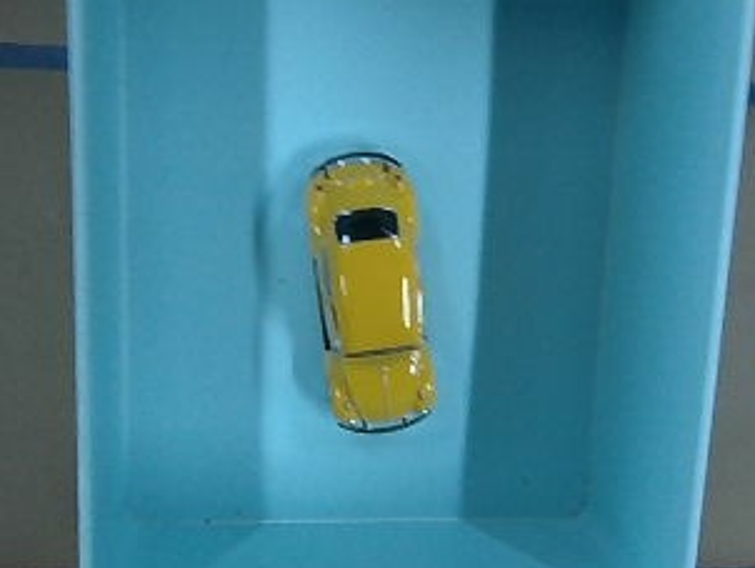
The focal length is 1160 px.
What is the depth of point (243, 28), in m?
0.49
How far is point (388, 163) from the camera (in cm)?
50.2
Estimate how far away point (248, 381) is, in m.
0.53
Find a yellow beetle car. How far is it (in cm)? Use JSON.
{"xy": [361, 193], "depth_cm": 48.9}
